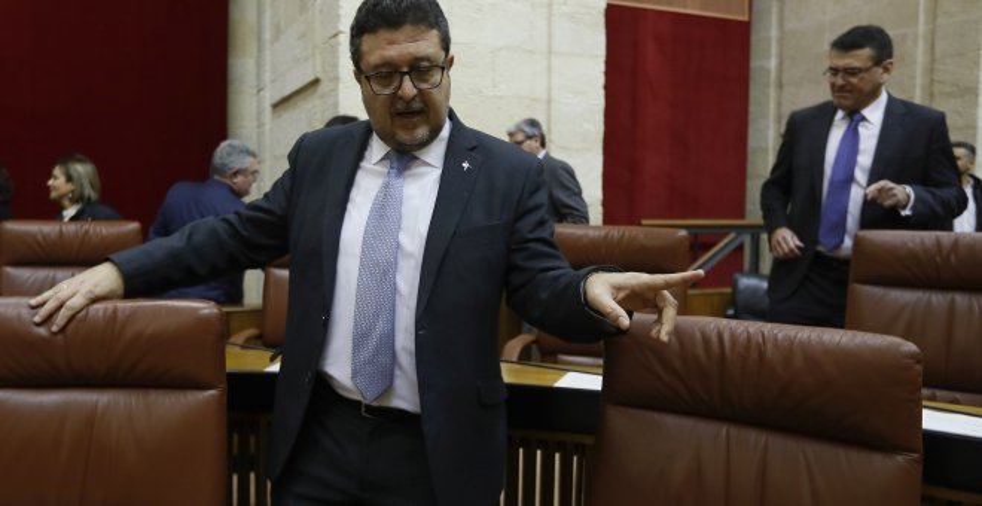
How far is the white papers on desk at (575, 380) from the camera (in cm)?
202.7
